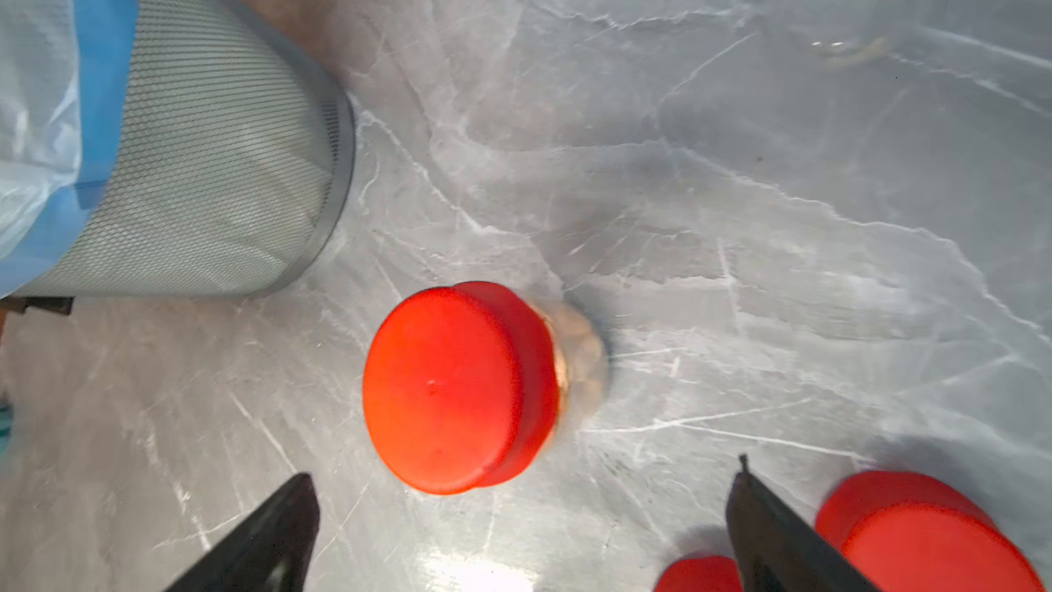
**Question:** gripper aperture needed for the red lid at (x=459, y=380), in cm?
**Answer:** 7.0 cm

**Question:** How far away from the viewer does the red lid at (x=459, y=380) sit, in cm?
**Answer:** 14.6 cm

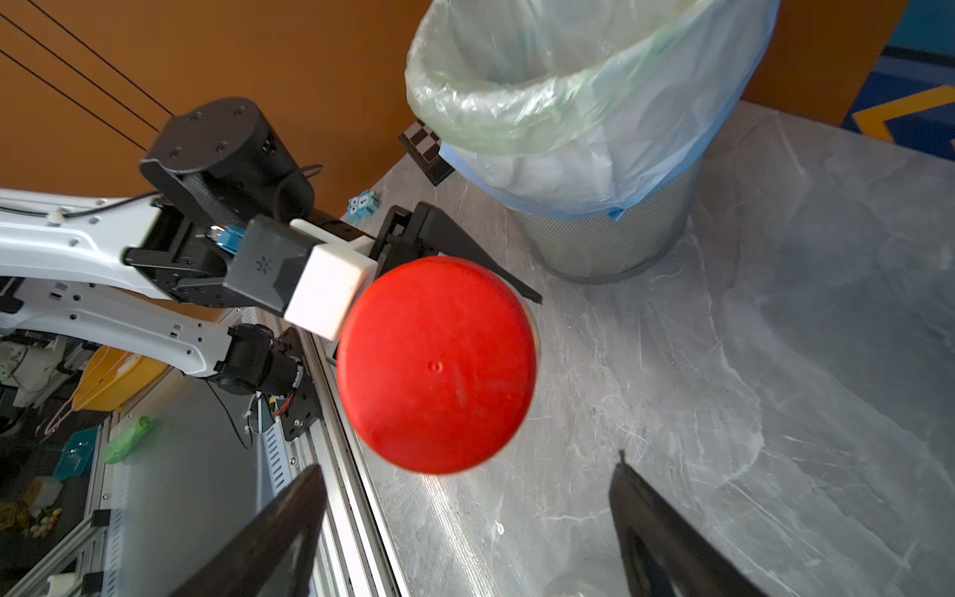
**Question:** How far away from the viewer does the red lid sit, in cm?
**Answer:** 10.3 cm

